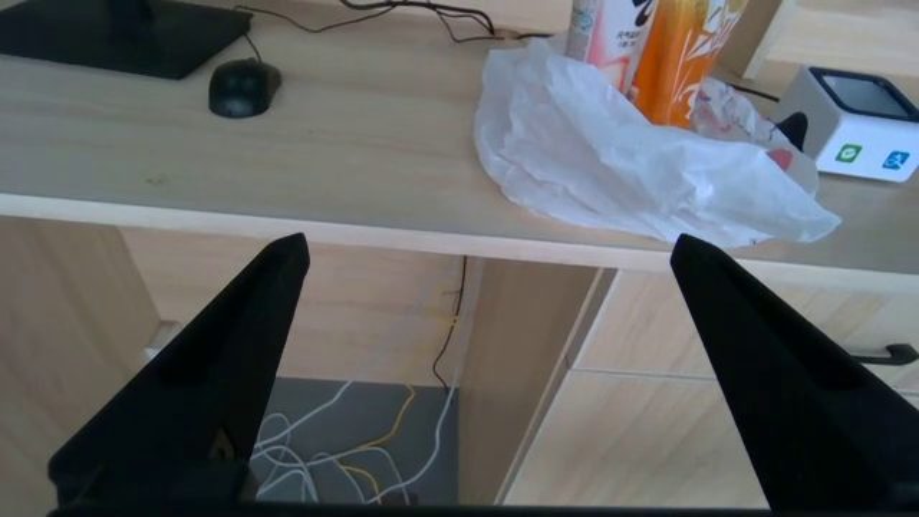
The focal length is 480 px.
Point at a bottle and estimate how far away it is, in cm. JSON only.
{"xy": [694, 22], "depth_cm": 36.8}
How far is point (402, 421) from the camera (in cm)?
117.6
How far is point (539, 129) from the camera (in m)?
0.346
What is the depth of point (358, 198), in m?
0.340
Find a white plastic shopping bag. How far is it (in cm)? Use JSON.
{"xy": [605, 171], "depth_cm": 31.3}
